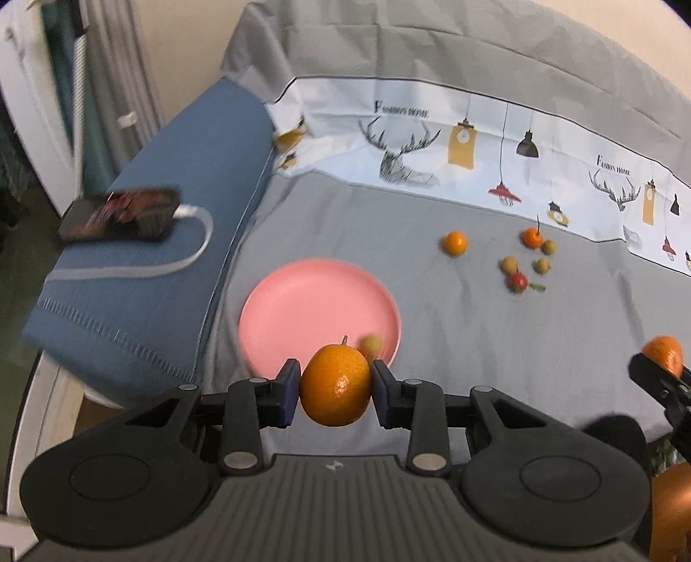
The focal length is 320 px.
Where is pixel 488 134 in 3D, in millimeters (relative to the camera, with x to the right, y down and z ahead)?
(352, -360, 626)

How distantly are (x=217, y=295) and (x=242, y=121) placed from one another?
0.323 m

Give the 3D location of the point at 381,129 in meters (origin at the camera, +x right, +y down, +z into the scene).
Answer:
(0.099, -0.360, 0.662)

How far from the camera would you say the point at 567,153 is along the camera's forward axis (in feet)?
1.948

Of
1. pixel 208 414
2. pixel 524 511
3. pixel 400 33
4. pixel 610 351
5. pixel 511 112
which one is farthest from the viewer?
pixel 511 112

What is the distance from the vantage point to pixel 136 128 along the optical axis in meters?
0.638

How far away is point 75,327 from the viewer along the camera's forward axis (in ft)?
0.735

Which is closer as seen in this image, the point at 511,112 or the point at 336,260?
the point at 336,260

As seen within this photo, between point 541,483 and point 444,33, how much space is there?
2.467 feet

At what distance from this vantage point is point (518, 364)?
1.286ft

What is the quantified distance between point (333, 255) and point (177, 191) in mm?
255

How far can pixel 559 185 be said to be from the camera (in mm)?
617

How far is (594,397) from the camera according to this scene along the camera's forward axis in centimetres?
35.3

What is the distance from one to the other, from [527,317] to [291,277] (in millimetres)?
366

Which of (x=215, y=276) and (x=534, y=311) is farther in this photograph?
(x=534, y=311)

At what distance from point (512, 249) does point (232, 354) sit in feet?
1.624

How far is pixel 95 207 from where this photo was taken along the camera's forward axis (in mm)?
295

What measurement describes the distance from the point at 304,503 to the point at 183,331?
31.6 cm

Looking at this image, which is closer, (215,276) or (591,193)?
(215,276)

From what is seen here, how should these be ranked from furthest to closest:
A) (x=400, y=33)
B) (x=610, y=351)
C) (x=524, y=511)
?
(x=400, y=33) > (x=610, y=351) > (x=524, y=511)

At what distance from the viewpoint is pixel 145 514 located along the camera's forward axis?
3.8 cm

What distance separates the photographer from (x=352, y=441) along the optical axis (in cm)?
33.9

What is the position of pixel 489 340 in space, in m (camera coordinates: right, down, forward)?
(0.216, 0.072, 0.416)
